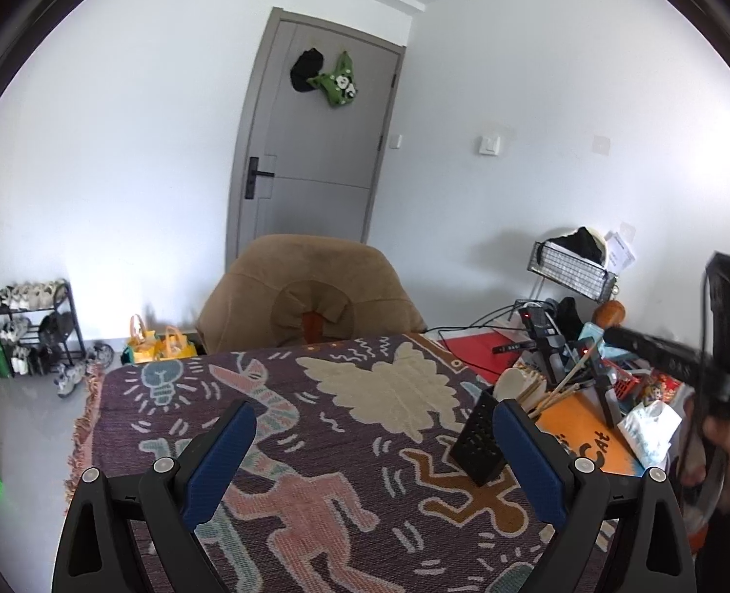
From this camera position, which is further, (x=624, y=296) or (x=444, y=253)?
(x=444, y=253)

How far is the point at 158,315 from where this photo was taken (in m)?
1.468

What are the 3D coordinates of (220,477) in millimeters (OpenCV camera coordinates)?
(-47, 58, 76)

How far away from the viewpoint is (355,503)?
28.4cm

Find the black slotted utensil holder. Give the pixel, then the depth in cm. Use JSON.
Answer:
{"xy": [478, 440], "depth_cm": 33.4}

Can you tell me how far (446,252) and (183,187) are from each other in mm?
1364

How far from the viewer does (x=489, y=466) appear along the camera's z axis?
1.024ft

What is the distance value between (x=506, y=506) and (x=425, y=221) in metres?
1.326

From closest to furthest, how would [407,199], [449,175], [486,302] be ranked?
[486,302], [449,175], [407,199]

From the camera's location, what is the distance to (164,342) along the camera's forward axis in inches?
46.29

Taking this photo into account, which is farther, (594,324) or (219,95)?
(219,95)

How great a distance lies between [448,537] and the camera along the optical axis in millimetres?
248

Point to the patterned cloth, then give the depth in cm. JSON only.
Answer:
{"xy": [321, 445], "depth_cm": 36.0}

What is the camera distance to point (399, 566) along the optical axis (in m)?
0.211

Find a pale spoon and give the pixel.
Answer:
[515, 391]

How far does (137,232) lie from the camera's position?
1.240m

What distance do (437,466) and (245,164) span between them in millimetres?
1587

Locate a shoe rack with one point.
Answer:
(33,328)

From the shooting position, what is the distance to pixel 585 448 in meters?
0.396

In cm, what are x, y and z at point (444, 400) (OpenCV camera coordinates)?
(13.8, 18.1, 49.0)

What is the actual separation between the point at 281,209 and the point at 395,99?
99.9 cm
